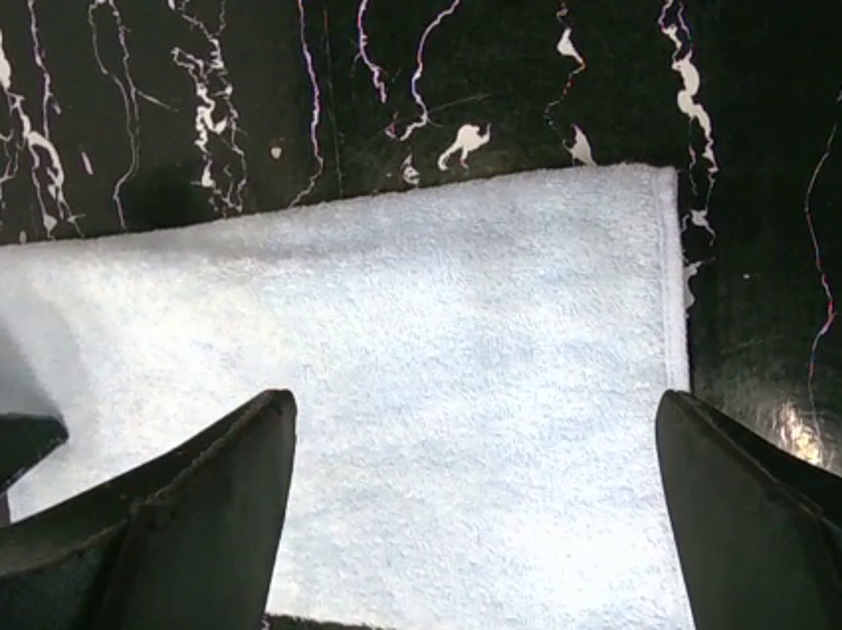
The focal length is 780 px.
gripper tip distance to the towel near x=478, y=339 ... 13.7 cm.
